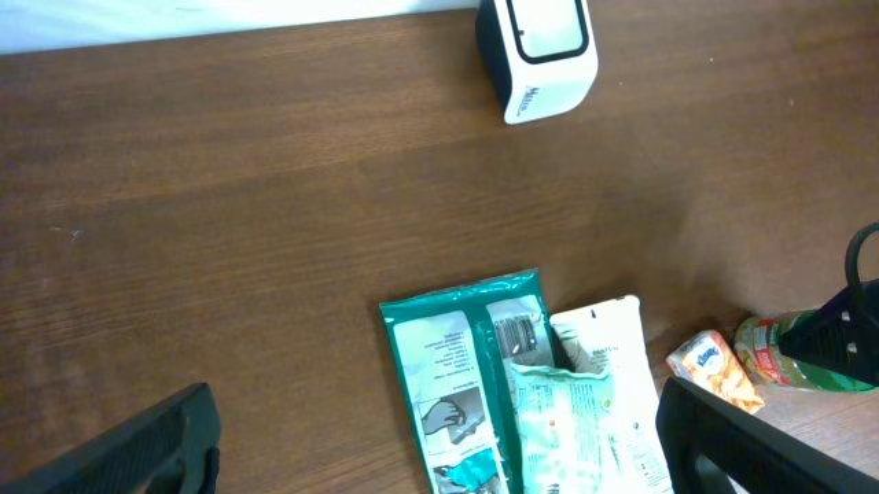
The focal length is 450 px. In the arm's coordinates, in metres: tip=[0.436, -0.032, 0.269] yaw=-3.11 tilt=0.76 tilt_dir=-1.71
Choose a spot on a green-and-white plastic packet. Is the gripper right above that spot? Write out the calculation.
Green-and-white plastic packet: pixel (464, 330)
Spot straight below the gripper: (383, 386)
Error right in the picture ≈ 0.063 m
Error up in the picture ≈ 0.045 m
Picture right, in the arm's axes = (cos(yaw), sin(yaw)) = (cos(-3.11), sin(-3.11)) = (-1.000, -0.032)
Picture up, in the arm's axes = (-sin(yaw), cos(yaw)) = (0.032, -1.000)
Move = error right * picture right + error up * picture up = 0.063 * (-1.000, -0.032) + 0.045 * (0.032, -1.000) = (-0.062, -0.047) m
Target = tip + move = (0.436, -0.032) + (-0.062, -0.047) = (0.374, -0.079) m
Distance to move = sqrt((-0.062)^2 + (-0.047)^2) = 0.078 m
Lined up (within 0.02 m)? 0.078 >= 0.02, so no
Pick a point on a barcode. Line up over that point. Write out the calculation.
Barcode: pixel (517, 338)
Spot straight below the gripper: (383, 386)
Error right in the picture ≈ 0.109 m
Error up in the picture ≈ 0.040 m
Picture right, in the arm's axes = (cos(yaw), sin(yaw)) = (cos(-3.11), sin(-3.11)) = (-1.000, -0.032)
Picture up, in the arm's axes = (-sin(yaw), cos(yaw)) = (0.032, -1.000)
Move = error right * picture right + error up * picture up = 0.109 * (-1.000, -0.032) + 0.040 * (0.032, -1.000) = (-0.108, -0.043) m
Target = tip + move = (0.436, -0.032) + (-0.108, -0.043) = (0.328, -0.075) m
Distance to move = sqrt((-0.108)^2 + (-0.043)^2) = 0.116 m
Lined up before moving (within 0.02 m)? 0.116 >= 0.02, so no
